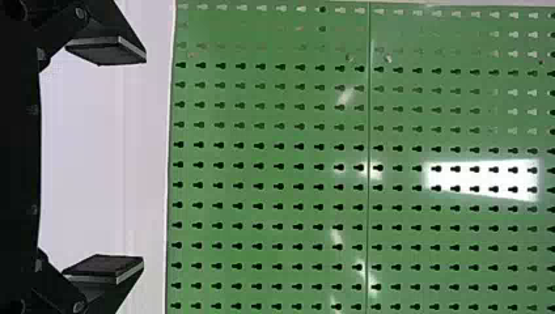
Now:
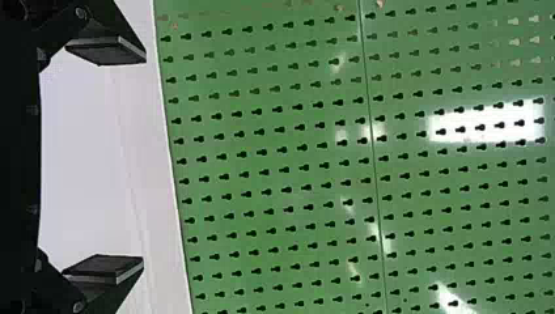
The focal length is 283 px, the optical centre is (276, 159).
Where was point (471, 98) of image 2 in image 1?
[468, 159]
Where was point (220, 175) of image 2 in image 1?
[213, 204]
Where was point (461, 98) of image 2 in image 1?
[458, 158]
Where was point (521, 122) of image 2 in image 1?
[515, 188]
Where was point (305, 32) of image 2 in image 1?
[315, 75]
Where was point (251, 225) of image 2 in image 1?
[238, 258]
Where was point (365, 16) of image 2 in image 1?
[374, 69]
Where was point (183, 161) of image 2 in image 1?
[180, 184]
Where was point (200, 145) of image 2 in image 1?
[199, 171]
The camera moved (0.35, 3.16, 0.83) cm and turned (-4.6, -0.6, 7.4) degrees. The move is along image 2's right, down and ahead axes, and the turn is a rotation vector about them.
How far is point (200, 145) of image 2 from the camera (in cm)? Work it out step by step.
Same point in image 1: (199, 171)
Lens distortion: small
Without the rotation = (199, 171) rotated by (4.6, 0.6, -7.4) degrees = (203, 158)
Disparity in y = 158 - 145 = 13 px
Pixels from centre = 158 - 159 = -1 px
Depth = (focal length · move down - pixels from centre · move ahead) / disparity = (283 · 3.16 - (-1) · 0.83) / 13 = (894.28 - (-0.83)) / 13 = 895.11 / 13 = 68.9 cm
